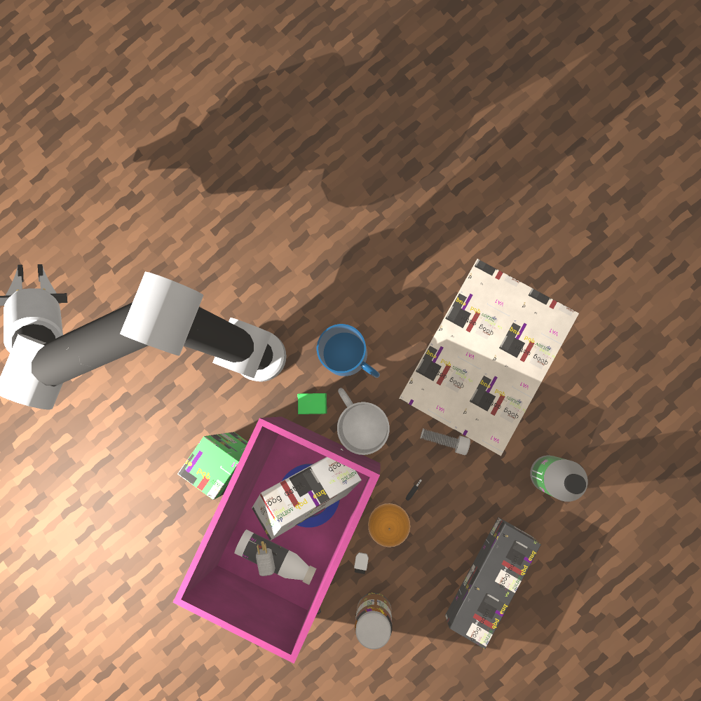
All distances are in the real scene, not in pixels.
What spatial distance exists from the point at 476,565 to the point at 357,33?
1013 millimetres

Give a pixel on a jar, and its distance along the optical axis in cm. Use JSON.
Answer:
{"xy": [373, 621], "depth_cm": 106.4}

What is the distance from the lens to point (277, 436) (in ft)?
3.964

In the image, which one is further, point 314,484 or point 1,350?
point 1,350

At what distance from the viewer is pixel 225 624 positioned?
97.6 centimetres

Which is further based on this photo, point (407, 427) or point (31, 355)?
point (407, 427)

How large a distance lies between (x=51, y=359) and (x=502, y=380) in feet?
2.480

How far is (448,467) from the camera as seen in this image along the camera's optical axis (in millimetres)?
1197

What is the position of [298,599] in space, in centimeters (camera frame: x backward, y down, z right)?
(-118.6, 44.5, -9.2)

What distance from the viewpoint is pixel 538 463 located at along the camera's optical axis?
45.76 inches

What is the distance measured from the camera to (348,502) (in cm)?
119.7

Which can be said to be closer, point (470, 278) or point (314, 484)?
point (314, 484)

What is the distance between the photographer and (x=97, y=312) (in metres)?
1.254

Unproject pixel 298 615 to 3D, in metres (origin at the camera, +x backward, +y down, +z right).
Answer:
(-1.138, 0.455, -0.090)

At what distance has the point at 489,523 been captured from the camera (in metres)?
1.184

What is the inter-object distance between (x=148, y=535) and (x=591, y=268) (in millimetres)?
948

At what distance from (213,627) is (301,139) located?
917 mm

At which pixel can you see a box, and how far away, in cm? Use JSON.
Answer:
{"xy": [303, 495], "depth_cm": 105.1}

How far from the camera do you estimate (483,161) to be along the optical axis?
124.5 centimetres
